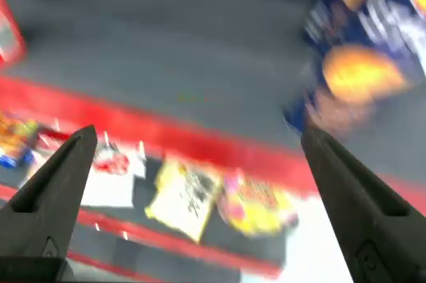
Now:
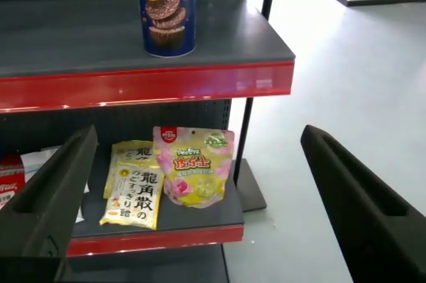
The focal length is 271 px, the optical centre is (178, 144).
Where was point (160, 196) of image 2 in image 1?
[212, 210]
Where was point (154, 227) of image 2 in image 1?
[197, 240]
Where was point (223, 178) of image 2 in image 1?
[282, 221]
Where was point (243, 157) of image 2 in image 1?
hidden
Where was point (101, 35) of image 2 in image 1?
[232, 70]
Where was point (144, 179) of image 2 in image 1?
[200, 183]
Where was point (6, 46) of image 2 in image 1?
[127, 53]
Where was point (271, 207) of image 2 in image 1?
[302, 227]
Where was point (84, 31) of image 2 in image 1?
[213, 54]
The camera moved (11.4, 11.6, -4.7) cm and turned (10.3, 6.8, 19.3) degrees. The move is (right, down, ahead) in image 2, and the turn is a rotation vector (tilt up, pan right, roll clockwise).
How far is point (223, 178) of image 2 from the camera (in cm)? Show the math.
Same point in image 1: (282, 221)
Lens distortion: small
With the camera's turn undone = (282, 221) rotated by (-10.3, -6.8, -19.3) degrees = (279, 236)
Parallax in y = 236 − 178 = 58 px
Pixels from centre = 236 − 144 = 92 px
Depth = (focal length × move down − pixels from centre × move ahead) / parallax = (271 × 11.6 − 92 × (-4.7)) / 58 = (3143.6 − (-432.4)) / 58 = 3576 / 58 = 61.7 cm
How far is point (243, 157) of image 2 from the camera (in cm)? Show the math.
Same point in image 1: hidden, so can't triangulate
Estimated depth ≈ 147.2 cm
